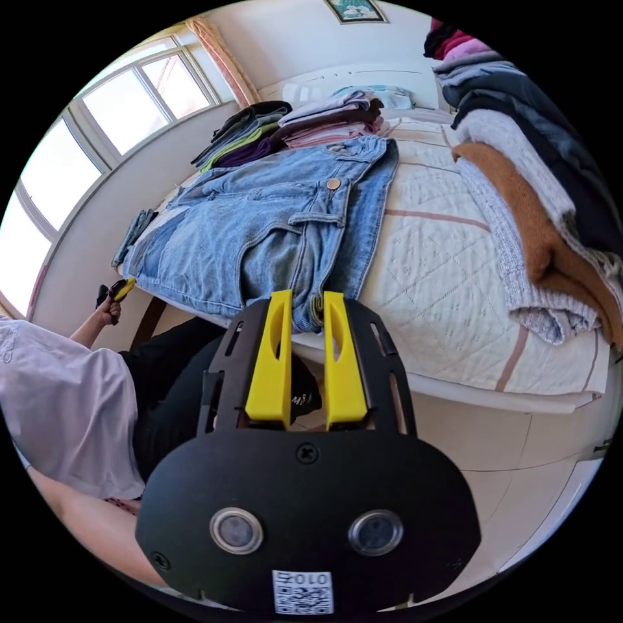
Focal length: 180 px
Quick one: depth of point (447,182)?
0.223 metres
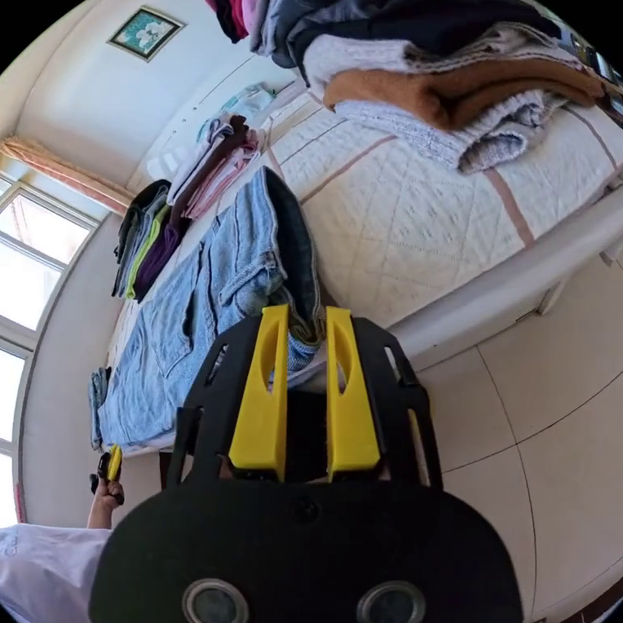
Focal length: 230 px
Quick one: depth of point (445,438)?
0.595 metres
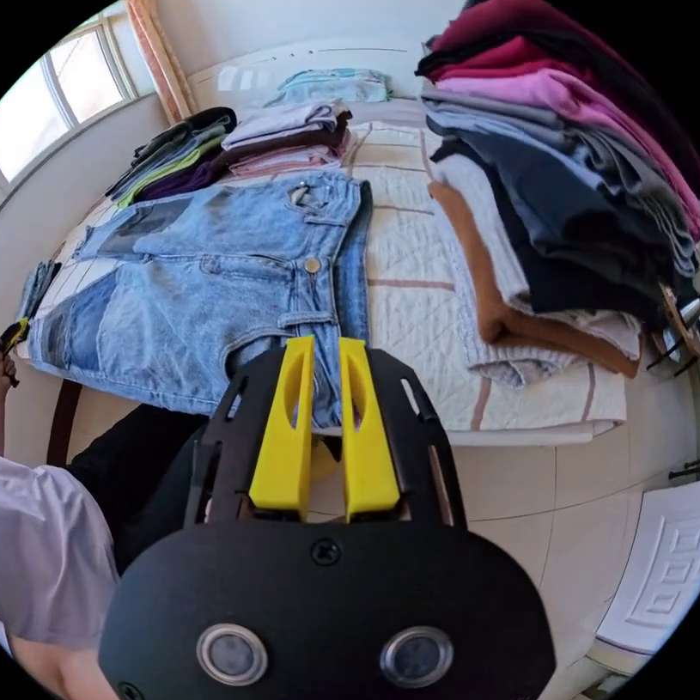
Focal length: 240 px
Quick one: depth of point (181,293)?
0.345 metres
